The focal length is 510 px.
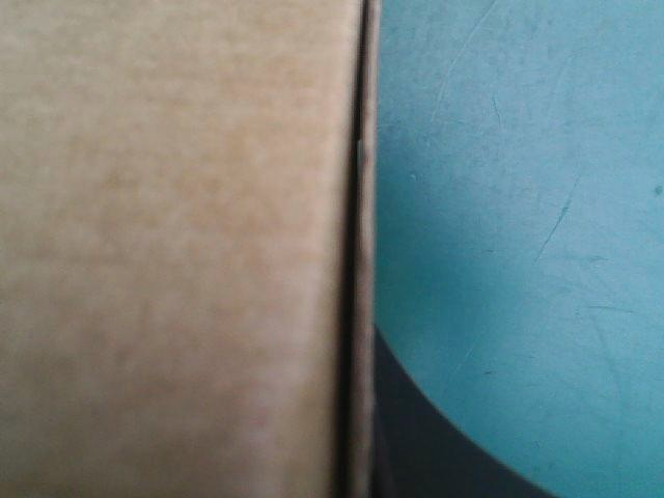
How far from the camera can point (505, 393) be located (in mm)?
233

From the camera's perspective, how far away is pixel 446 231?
238mm

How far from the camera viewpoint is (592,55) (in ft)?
0.732

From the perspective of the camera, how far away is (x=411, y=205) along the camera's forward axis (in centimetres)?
24.1

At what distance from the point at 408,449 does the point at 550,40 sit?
0.210 m

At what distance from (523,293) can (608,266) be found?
0.120 ft

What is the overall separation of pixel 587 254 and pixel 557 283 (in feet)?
0.058

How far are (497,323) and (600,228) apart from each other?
0.060 meters

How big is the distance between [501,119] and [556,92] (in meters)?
0.025

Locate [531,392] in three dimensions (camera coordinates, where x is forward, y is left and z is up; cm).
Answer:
(23.0, -8.9, -7.5)

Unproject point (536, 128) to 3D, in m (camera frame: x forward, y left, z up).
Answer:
(0.228, -0.091, 0.043)

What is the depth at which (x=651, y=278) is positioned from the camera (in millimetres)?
219

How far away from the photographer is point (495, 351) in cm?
23.3

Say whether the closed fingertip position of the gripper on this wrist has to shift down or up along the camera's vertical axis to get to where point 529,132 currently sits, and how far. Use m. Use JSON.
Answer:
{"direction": "up", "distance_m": 0.073}

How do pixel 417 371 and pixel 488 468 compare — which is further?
pixel 417 371

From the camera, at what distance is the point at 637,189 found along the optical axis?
22.0cm

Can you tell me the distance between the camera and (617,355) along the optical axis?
0.730ft

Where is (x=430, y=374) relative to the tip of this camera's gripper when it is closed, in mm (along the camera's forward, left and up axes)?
(118, -45, -38)

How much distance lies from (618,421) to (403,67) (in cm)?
18.3

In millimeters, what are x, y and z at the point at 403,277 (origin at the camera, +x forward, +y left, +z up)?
(243, -34, -25)

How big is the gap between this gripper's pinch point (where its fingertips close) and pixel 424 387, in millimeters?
133

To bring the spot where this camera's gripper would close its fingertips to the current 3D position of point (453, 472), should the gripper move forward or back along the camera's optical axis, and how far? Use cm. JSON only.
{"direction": "back", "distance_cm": 5.7}

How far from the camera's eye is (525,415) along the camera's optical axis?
23.1 cm

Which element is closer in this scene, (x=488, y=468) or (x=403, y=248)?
(x=488, y=468)
